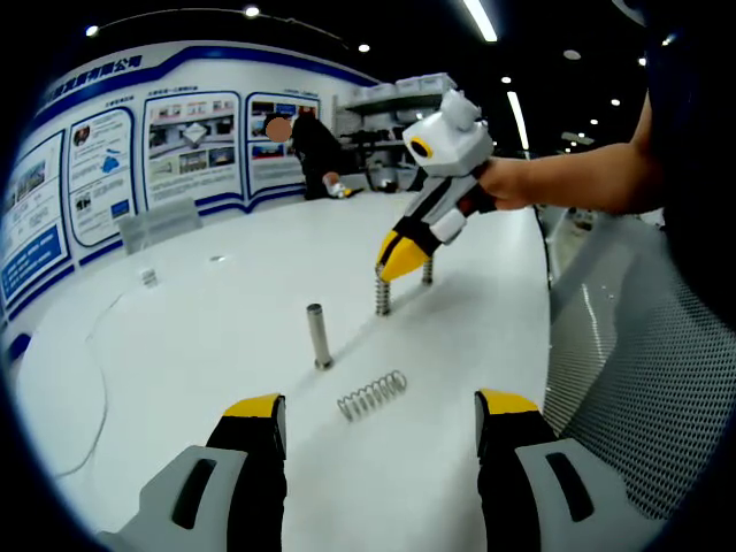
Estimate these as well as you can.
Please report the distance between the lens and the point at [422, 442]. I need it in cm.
~13.2 cm

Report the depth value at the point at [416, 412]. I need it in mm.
~155 mm

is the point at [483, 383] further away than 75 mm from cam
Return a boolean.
true

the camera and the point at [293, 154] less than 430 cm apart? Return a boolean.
true

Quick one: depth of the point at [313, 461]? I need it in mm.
~118 mm

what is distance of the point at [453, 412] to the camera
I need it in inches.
~6.0 in

